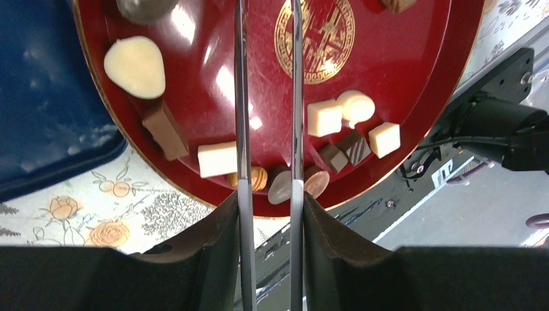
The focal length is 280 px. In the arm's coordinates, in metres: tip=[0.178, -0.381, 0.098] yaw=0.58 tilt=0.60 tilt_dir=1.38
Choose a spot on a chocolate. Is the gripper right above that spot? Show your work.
Chocolate: at (160, 124)
Where the gripper would land: (231, 145)
Error right in the picture ≈ -0.046 m
Error up in the picture ≈ 0.024 m
Picture right, in the arm's axes = (cos(yaw), sin(yaw)) = (cos(0.58), sin(0.58)) = (0.836, 0.548)
Picture up, in the arm's axes = (-sin(yaw), cos(yaw)) = (-0.548, 0.836)
Move = error right × picture right + error up × picture up = -0.046 × (0.836, 0.548) + 0.024 × (-0.548, 0.836) = (-0.052, -0.005) m
Target = tip + move = (0.178, -0.381) + (-0.052, -0.005) = (0.126, -0.386) m
Length of the move = √((-0.052)² + (-0.005)²) = 0.052 m
Lined up (within 0.02 m)? 0.052 ≥ 0.02, so no
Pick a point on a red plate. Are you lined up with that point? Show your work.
Red plate: at (392, 55)
Where the gripper would land: (231, 145)
Error right in the picture ≈ 0.153 m
Error up in the picture ≈ 0.057 m
Picture right, in the arm's axes = (cos(yaw), sin(yaw)) = (cos(0.58), sin(0.58)) = (0.836, 0.548)
Picture up, in the arm's axes = (-sin(yaw), cos(yaw)) = (-0.548, 0.836)
Move = error right × picture right + error up × picture up = 0.153 × (0.836, 0.548) + 0.057 × (-0.548, 0.836) = (0.097, 0.131) m
Target = tip + move = (0.178, -0.381) + (0.097, 0.131) = (0.275, -0.250) m
Length of the move = √(0.097² + 0.131²) = 0.163 m
Lined up (within 0.02 m)? 0.163 ≥ 0.02, so no
